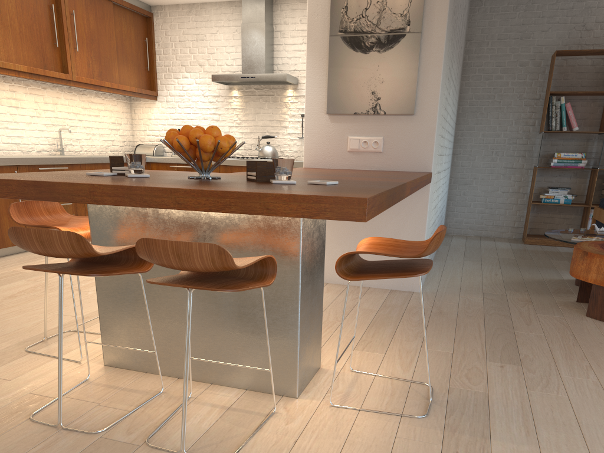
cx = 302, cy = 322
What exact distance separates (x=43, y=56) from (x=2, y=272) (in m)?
2.53

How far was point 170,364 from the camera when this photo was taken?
245 cm

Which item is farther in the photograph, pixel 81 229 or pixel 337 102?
pixel 337 102

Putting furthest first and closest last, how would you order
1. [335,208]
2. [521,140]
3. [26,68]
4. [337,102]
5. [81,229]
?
[521,140] > [26,68] > [337,102] > [81,229] > [335,208]

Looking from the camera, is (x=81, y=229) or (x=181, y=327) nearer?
(x=181, y=327)

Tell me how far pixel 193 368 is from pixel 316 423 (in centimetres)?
68

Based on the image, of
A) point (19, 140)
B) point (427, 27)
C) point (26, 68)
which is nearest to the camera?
point (427, 27)

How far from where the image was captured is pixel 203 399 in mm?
2256

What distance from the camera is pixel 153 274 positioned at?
2.33 m

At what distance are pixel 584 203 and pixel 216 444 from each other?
20.2 ft

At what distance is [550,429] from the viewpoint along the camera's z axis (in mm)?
2088

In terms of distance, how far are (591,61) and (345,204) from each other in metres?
6.15

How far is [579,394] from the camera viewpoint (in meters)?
2.39

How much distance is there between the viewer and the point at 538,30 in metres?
6.09

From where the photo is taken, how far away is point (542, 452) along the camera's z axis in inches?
75.8

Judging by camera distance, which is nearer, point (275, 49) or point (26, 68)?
point (26, 68)

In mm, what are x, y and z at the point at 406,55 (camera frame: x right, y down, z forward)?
(729, -1867, 3601)

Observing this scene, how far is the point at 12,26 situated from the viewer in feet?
16.2

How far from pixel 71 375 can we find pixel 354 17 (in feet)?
10.0

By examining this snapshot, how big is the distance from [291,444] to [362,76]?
2.91 metres

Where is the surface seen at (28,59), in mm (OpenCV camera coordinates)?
(-2739, -2636, 5152)

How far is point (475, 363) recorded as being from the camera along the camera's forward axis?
8.96 ft

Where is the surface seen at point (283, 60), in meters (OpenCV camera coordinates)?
(-0.23, -3.31, 6.50)
